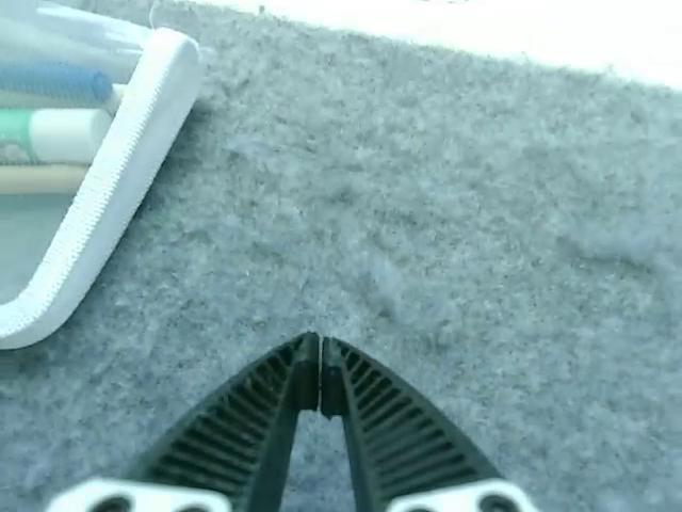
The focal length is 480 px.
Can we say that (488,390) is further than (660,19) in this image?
No

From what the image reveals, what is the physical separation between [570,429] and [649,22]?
179 mm

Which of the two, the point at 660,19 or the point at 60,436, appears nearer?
the point at 60,436

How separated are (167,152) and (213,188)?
0.025m

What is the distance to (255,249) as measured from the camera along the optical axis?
0.172 meters

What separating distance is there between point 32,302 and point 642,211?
0.209 meters

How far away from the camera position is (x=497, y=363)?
6.15 inches

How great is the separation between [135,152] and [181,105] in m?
0.027

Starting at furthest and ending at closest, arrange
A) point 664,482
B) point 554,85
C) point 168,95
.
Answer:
point 554,85, point 168,95, point 664,482

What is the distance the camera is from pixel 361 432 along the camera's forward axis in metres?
0.094

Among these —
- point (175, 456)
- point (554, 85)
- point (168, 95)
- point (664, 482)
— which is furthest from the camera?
point (554, 85)

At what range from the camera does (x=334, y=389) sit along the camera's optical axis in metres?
0.117

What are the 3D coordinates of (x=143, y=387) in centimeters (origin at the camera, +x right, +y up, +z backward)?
(-6.7, -4.2, -15.5)

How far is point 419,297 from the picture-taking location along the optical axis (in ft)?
0.540

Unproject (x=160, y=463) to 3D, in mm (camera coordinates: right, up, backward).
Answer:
(-33, -36, -83)

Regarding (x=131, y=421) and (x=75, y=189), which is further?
(x=75, y=189)

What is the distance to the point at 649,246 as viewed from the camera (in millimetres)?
171

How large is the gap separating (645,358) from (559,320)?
0.028m

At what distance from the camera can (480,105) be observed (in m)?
0.195

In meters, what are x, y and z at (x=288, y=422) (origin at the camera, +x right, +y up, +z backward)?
(-0.014, -0.037, -0.107)

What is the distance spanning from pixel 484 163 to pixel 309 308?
8.7cm

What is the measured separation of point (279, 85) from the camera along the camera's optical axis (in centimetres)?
19.9

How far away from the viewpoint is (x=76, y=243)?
0.507 ft
